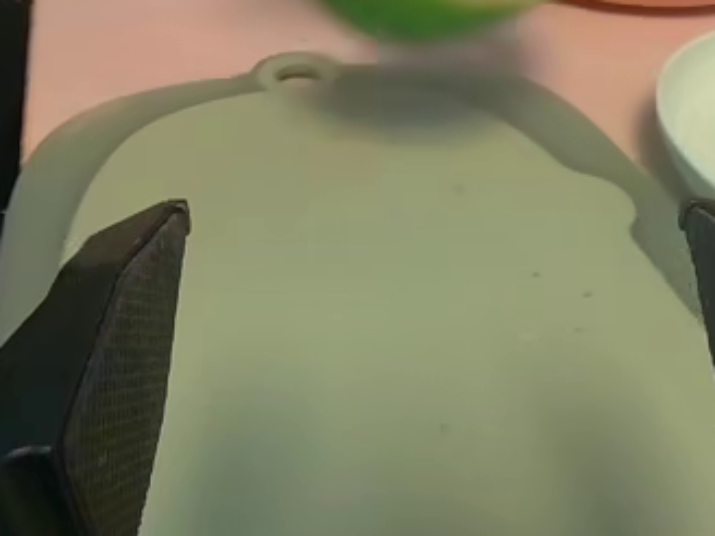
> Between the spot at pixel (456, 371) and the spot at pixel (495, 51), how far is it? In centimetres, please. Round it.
18
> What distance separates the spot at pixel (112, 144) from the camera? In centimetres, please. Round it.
28
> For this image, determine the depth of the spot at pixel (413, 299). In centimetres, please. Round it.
23
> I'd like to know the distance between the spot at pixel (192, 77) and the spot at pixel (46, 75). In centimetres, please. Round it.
6
